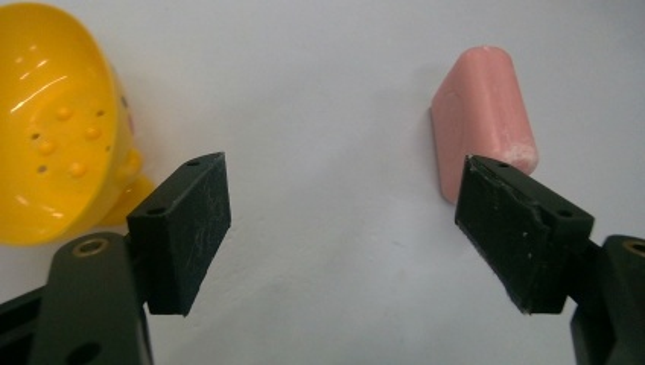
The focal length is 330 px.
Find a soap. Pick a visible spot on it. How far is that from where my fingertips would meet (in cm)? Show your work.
Where the fingertips would meet: pixel (337, 168), depth ≈ 10.8 cm
Soap: pixel (478, 110), depth ≈ 16.5 cm
Ahead = object depth - fingertip depth = 16.5 - 10.8 = 5.7 cm
Right of the fingertips ≈ 7.3 cm
Down from the fingertips ≈ -3.2 cm
Distance = sqrt(ahead^2 + right^2 + down^2) = sqrt(5.7^2 + 7.3^2 + (-3.2)^2) = 9.8 cm
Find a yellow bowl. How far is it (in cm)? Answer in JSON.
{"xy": [72, 183], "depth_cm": 15.9}
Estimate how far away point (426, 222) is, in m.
0.19
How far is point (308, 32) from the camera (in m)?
0.25
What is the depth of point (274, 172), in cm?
19.6
